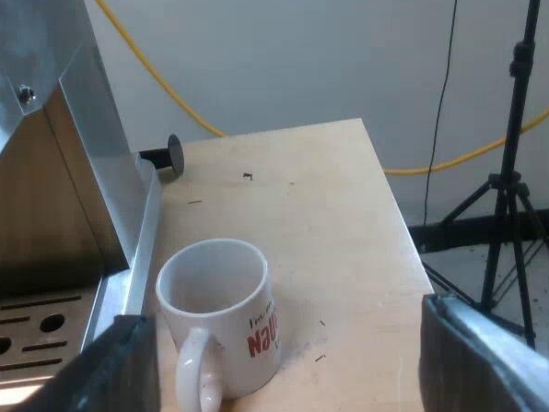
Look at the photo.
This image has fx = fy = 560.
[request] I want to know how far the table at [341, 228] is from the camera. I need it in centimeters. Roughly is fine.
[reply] 58 cm
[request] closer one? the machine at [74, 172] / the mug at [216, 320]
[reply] The mug
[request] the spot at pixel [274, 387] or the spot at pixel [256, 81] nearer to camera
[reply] The spot at pixel [274, 387]
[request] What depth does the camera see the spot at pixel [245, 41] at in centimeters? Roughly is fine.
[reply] 120 cm
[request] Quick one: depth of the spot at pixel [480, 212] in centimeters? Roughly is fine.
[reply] 160 cm
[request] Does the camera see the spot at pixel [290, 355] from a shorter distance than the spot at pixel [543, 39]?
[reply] Yes
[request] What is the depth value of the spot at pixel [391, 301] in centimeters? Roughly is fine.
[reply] 49 cm
